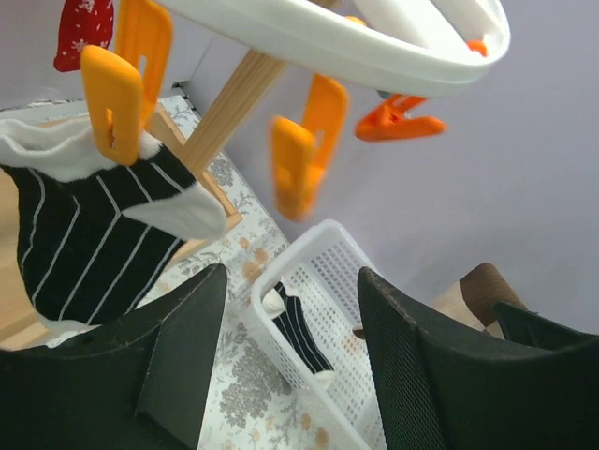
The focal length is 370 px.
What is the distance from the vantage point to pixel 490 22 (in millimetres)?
181

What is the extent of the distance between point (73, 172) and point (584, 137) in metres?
0.527

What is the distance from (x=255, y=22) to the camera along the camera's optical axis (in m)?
0.087

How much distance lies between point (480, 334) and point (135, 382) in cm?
7.2

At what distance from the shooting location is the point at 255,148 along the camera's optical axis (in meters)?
0.723

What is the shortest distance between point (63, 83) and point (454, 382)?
66.6 centimetres

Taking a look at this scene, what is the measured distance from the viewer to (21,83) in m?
0.506

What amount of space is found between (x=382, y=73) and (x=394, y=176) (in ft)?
1.640

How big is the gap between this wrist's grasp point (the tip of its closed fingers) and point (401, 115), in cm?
9.4

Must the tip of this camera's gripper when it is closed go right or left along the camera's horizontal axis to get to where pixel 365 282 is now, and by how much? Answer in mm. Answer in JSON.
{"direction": "right", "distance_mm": 27}

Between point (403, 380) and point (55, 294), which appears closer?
point (403, 380)

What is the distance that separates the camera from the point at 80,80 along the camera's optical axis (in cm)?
56.5

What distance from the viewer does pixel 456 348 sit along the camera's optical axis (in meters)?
0.068

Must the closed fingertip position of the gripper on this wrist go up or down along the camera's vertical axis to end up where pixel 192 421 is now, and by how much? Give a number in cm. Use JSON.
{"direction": "down", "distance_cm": 3.8}

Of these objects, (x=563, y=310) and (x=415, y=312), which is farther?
(x=563, y=310)

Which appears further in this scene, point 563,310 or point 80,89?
point 80,89

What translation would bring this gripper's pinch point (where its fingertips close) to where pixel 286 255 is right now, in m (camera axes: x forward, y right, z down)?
(0.403, -0.007, 0.022)

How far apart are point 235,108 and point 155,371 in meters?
0.444

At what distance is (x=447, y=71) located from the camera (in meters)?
0.119

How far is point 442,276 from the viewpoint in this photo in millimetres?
606

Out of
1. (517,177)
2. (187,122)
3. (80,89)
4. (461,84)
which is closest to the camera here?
(461,84)

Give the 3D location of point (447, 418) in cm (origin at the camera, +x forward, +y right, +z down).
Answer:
(6.1, 2.6, 3.2)

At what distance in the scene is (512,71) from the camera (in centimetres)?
44.6

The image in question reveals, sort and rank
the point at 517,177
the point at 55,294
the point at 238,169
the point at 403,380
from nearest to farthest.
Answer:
1. the point at 403,380
2. the point at 55,294
3. the point at 517,177
4. the point at 238,169

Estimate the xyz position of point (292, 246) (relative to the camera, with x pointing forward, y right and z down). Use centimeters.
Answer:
(57.1, 0.1, 2.7)

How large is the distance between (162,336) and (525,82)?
518 millimetres

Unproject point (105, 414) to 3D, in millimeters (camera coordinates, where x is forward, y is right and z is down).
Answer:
(61, -31, 31)
